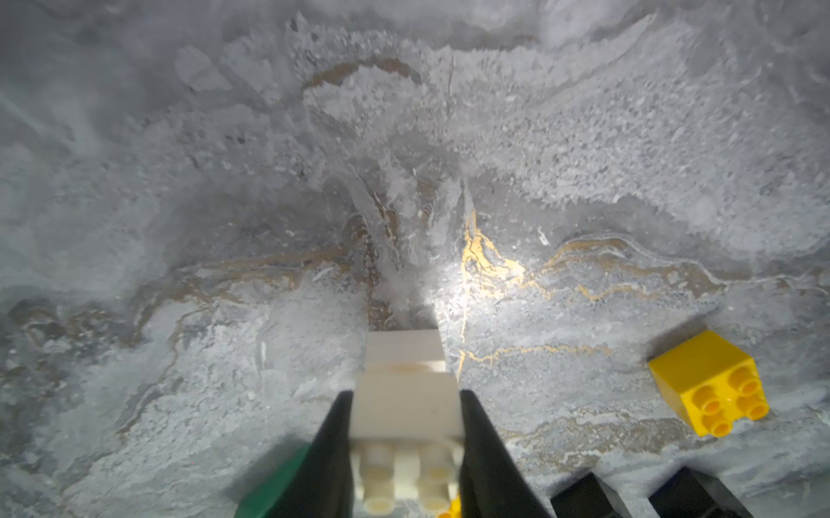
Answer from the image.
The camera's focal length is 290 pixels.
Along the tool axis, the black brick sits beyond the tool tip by 1.0 inches.
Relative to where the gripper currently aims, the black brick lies 3.9 inches right and 4.1 inches down.
